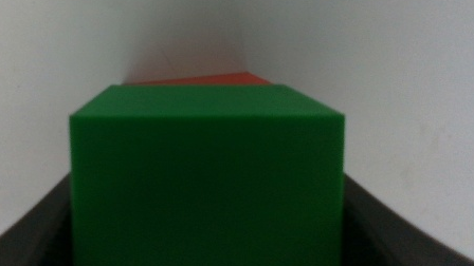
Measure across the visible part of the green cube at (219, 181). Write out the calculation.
Actual size ≈ 5.6 cm
Endpoints: (71, 181), (343, 181)
Apparent size = 343 - 71 = 272 px
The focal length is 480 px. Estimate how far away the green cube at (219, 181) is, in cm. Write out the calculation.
Distance = focal length * actual size / apparent size = 480 * 5.6 / 272 = 9.9 cm
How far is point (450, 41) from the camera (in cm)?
18.6
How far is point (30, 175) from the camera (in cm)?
18.0
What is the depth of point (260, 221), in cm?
9.5
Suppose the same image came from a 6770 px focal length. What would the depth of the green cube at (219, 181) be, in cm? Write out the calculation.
Distance = focal length * actual size / apparent size = 6770 * 5.6 / 272 = 139.4 cm
